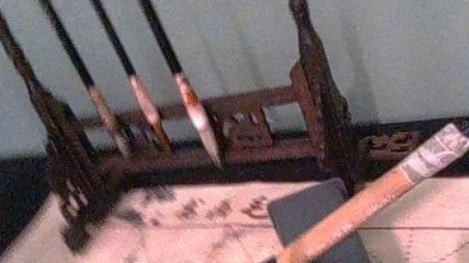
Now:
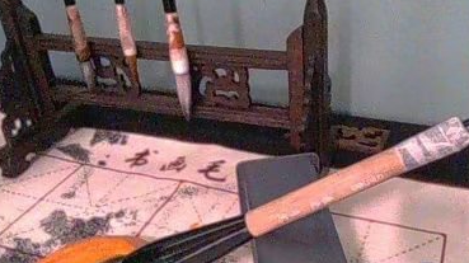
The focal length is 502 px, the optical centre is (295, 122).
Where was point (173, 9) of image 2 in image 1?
[179, 69]
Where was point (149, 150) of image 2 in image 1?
[194, 201]
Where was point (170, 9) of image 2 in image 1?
[176, 70]
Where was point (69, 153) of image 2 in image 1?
[124, 218]
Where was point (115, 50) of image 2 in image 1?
[140, 118]
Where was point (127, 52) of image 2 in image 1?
[151, 118]
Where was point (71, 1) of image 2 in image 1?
[91, 83]
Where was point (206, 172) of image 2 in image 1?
[249, 211]
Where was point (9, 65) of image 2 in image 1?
[54, 152]
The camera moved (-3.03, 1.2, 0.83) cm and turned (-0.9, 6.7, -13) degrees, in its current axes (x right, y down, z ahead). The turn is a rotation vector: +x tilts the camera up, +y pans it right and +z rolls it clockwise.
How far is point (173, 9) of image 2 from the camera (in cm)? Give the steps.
Same point in image 1: (179, 69)
Lens distortion: small
Without the rotation = (179, 69) rotated by (0.9, -6.7, 13) degrees = (132, 27)
Parallax in x = 132 - 173 = -41 px
Pixels from centre = 132 - 295 = -163 px
Depth = (focal length * move right - pixels from centre * move ahead) / parallax = (502 * (-3.03) - (-163) * 0.83) / (-41) = (-1521.06 - (-135.29)) / (-41) = -1385.77 / (-41) = 33.8 cm
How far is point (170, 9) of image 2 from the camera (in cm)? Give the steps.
Same point in image 1: (176, 70)
Lens distortion: small
Without the rotation = (176, 70) rotated by (0.9, -6.7, 13) degrees = (129, 27)
Parallax in x = 129 - 170 = -41 px
Pixels from centre = 129 - 295 = -166 px
Depth = (focal length * move right - pixels from centre * move ahead) / parallax = (502 * (-3.03) - (-166) * 0.83) / (-41) = (-1521.06 - (-137.78)) / (-41) = -1383.28 / (-41) = 33.7 cm
